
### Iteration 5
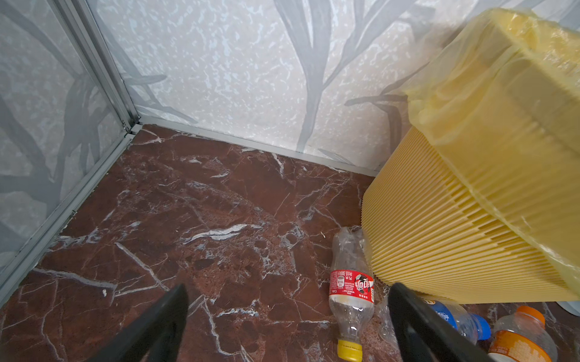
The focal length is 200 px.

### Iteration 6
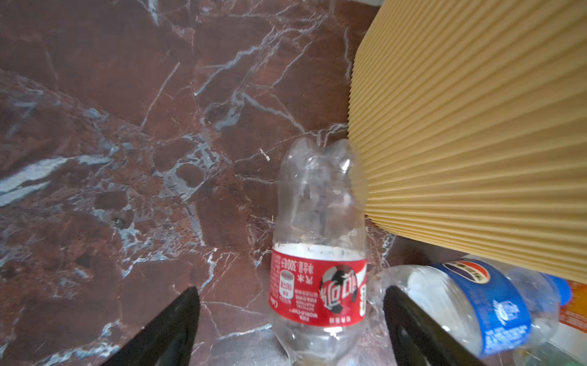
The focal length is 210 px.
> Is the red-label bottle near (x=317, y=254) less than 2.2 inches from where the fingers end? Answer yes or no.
yes
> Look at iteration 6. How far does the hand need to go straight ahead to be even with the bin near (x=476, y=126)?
about 0.7 inches

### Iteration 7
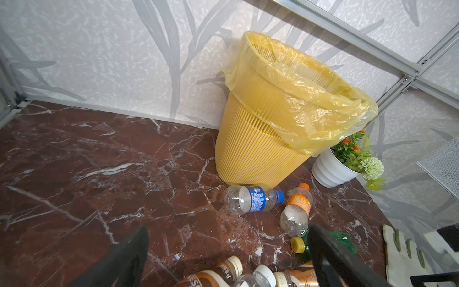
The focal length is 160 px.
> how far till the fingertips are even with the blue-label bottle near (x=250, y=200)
about 8.3 inches

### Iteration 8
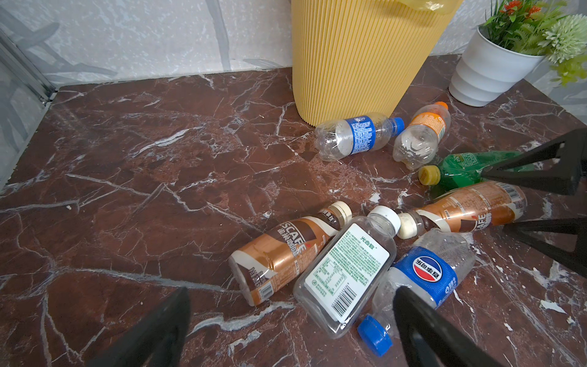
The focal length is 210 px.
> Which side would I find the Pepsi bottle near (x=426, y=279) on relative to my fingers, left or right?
right
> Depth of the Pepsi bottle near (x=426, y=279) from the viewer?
about 8.5 inches

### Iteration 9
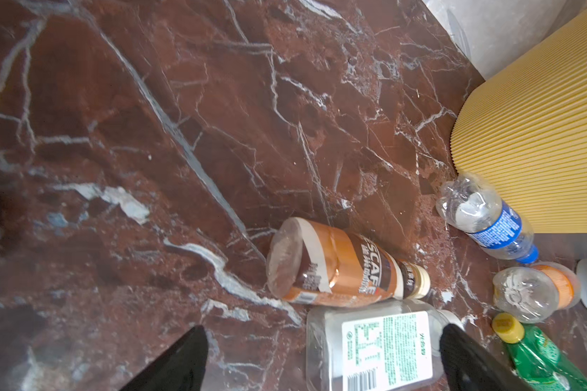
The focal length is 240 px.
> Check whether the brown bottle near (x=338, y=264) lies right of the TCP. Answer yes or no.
yes
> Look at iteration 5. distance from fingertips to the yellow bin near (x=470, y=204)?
about 7.5 inches
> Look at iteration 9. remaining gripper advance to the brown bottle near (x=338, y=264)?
about 2.8 inches
